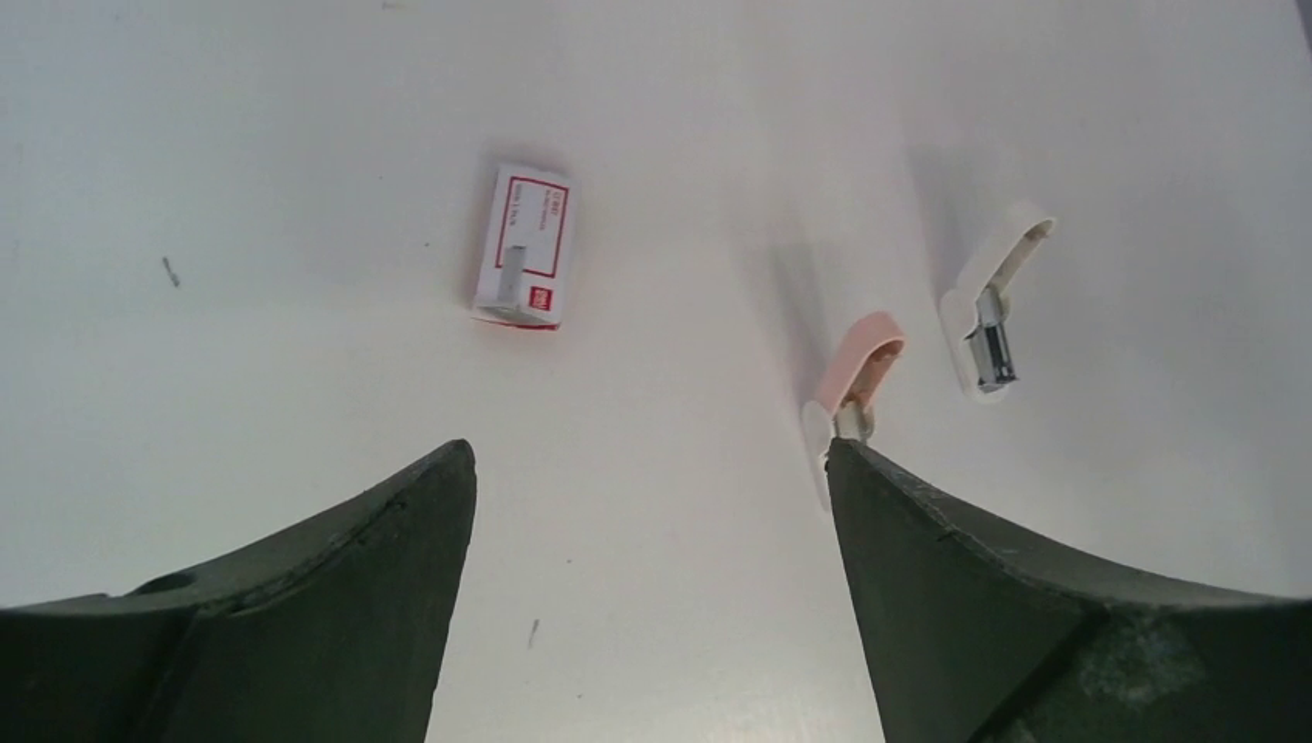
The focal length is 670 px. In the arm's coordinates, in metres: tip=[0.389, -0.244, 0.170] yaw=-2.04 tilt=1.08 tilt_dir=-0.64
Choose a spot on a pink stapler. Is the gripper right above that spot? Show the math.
Pink stapler: pixel (840, 409)
Where the gripper would land: (553, 473)
Gap right in the image ≈ 0.130 m
Gap up in the image ≈ 0.029 m
Image right, in the arm's axes = (cos(yaw), sin(yaw)) = (cos(-2.04), sin(-2.04)) = (-0.452, -0.892)
Image up, in the arm's axes = (-sin(yaw), cos(yaw)) = (0.892, -0.452)
Move = gap right × image right + gap up × image up = 0.130 × (-0.452, -0.892) + 0.029 × (0.892, -0.452) = (-0.033, -0.129) m
New position = tip + move = (0.389, -0.244) + (-0.033, -0.129) = (0.356, -0.373) m
Distance to move = √((-0.033)² + (-0.129)²) = 0.133 m
Lined up (within 0.02 m)? 0.133 ≥ 0.02, so no
